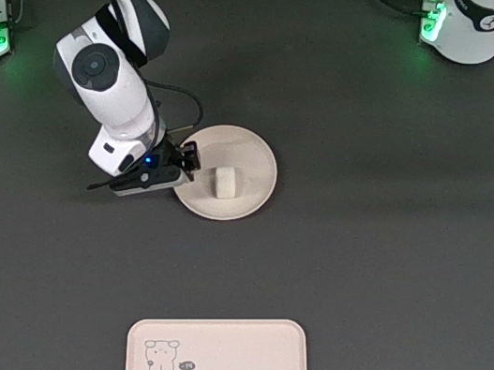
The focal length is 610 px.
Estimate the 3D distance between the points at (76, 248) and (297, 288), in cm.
40.9
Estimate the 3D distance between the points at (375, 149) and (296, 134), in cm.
15.2
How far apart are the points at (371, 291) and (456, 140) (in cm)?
35.3
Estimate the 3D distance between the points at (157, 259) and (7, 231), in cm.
28.8
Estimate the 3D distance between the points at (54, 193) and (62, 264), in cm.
14.6
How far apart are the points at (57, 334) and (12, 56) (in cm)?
61.0
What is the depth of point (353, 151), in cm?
116.8
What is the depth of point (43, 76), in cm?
125.6
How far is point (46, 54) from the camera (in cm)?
127.5
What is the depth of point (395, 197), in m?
1.131
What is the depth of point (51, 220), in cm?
114.7
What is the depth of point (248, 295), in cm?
108.0
